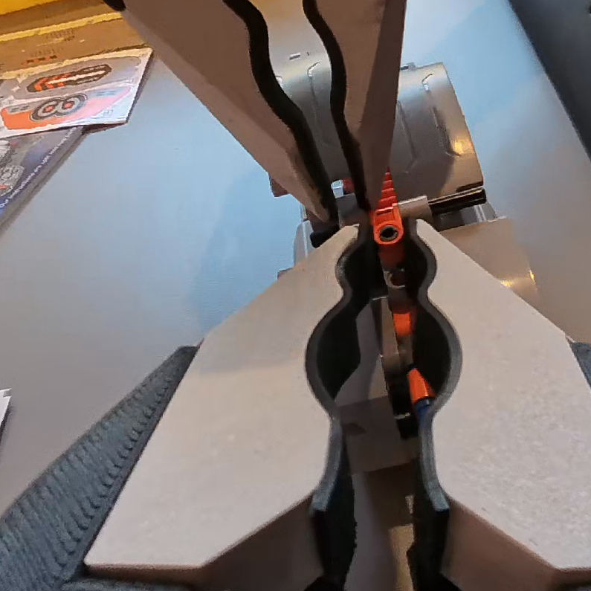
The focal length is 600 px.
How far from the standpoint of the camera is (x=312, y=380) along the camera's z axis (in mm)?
90

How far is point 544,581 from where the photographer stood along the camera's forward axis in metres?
0.060

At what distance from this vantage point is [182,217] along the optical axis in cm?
27.8

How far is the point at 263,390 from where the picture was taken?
0.293 feet

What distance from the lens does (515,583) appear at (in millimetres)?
64

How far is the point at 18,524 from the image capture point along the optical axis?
7.6 cm

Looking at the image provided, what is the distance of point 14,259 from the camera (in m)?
0.295

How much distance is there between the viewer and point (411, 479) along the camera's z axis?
0.172 meters

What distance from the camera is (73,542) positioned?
0.238 feet
